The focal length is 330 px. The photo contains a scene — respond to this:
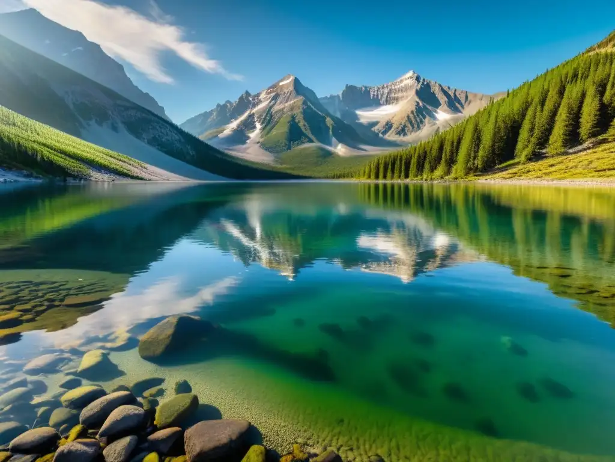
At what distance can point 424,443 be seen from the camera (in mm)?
7250

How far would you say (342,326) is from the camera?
1309cm

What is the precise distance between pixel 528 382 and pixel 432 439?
409cm

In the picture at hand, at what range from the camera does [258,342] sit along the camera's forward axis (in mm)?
11852

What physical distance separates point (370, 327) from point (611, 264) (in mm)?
18057

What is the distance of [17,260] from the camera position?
2227 centimetres

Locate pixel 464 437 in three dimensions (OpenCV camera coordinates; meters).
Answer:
(3.51, 4.61, 7.41)

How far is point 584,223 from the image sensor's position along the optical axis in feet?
114

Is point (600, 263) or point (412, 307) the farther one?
point (600, 263)

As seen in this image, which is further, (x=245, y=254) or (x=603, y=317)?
(x=245, y=254)

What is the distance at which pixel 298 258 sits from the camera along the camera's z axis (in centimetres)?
2450

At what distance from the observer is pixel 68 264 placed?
2167cm

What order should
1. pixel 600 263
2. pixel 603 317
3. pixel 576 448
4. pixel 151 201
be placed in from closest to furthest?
pixel 576 448
pixel 603 317
pixel 600 263
pixel 151 201

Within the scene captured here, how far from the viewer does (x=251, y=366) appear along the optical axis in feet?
33.6

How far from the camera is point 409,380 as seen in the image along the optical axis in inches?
376

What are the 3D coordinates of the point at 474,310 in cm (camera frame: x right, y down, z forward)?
(743, 353, 1472)

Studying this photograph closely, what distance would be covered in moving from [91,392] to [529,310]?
16.4 m

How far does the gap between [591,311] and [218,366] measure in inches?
597

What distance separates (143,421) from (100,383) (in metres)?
2.58

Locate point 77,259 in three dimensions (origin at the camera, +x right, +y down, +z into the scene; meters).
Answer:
(-15.99, 1.98, 23.02)

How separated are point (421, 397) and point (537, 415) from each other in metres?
2.70

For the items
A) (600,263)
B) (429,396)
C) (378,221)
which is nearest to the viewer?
(429,396)

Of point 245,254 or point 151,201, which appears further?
point 151,201
